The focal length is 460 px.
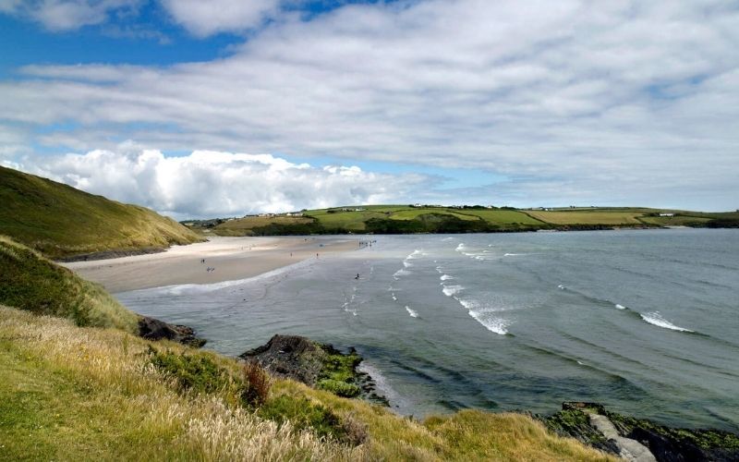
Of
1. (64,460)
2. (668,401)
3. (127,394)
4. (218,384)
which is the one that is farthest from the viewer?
(668,401)

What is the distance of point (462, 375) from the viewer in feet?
86.9

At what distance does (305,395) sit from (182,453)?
28.5 feet

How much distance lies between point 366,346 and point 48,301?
63.5 ft

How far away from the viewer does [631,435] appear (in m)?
18.2

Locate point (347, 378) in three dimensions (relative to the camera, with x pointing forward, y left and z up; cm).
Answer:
(2588, 122, -830)

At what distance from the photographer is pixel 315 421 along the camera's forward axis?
1084cm

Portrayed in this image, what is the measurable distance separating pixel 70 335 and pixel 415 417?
13.7 metres

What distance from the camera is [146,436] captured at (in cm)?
734

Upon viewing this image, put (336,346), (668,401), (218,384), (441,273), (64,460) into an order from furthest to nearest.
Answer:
(441,273), (336,346), (668,401), (218,384), (64,460)

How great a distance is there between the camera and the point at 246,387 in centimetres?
1245

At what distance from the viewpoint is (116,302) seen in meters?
30.6

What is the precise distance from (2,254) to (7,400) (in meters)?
22.6

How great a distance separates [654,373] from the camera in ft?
87.0

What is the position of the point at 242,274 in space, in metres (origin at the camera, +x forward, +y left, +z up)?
(75.06, 20.76, -7.17)

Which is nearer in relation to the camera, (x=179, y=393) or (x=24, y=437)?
(x=24, y=437)

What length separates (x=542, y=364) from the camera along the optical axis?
93.5 feet

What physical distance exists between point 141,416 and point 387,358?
23079 mm

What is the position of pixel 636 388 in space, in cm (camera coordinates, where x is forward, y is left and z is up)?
(2439, -1416, -837)

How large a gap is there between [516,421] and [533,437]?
3.74 feet

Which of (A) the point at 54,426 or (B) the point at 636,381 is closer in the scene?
(A) the point at 54,426

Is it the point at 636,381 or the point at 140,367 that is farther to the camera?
the point at 636,381

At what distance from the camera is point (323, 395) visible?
1706 cm
